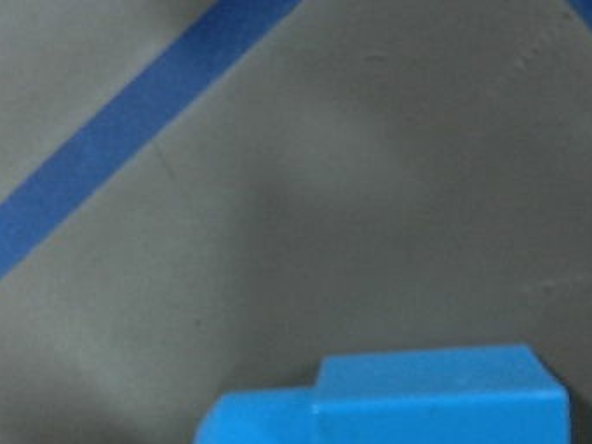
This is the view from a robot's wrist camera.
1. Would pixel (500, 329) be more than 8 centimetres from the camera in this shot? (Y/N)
Y
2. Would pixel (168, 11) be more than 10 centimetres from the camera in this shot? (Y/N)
Y
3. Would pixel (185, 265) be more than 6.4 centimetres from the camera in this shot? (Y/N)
Y
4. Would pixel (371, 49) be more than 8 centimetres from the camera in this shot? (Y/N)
Y
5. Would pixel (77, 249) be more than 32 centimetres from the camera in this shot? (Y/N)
N
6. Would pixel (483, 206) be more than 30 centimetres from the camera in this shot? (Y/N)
N
